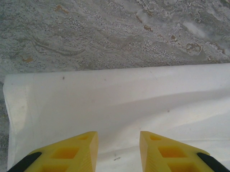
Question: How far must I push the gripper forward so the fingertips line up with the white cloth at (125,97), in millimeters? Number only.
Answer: 54

